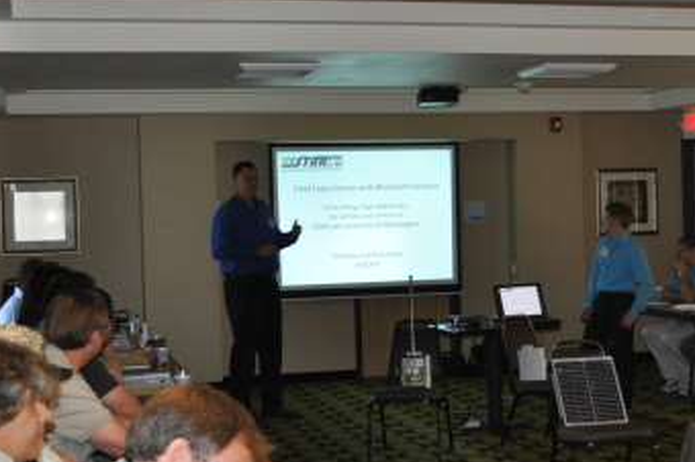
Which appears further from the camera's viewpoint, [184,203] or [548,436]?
[184,203]

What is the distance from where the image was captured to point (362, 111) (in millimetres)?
10790

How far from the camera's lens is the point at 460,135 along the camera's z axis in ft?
37.0

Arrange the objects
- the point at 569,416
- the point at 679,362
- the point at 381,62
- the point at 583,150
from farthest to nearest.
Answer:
the point at 583,150, the point at 679,362, the point at 381,62, the point at 569,416

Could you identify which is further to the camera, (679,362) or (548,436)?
(679,362)

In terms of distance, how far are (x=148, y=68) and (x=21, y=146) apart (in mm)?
3449

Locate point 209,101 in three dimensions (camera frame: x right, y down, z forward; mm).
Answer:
(-1220, -1155, 10423)

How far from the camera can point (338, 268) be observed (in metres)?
11.1

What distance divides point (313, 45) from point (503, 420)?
3459 mm

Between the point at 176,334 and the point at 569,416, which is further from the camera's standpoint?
the point at 176,334

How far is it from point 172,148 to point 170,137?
0.09 meters

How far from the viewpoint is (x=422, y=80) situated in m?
8.81

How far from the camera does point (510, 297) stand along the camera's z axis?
28.9ft

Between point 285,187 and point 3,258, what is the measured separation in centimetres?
259

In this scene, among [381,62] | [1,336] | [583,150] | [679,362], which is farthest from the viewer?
[583,150]

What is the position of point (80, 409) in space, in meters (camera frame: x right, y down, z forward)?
(-0.89, 0.60, 3.98)

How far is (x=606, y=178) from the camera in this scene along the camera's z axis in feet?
38.5

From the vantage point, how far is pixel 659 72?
27.8 ft

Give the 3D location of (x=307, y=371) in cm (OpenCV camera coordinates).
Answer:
(-38, 135, 1128)

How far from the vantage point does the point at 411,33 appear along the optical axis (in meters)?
6.83

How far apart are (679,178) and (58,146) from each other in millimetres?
6194

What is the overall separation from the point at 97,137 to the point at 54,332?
666cm

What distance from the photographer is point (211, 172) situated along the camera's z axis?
10734mm
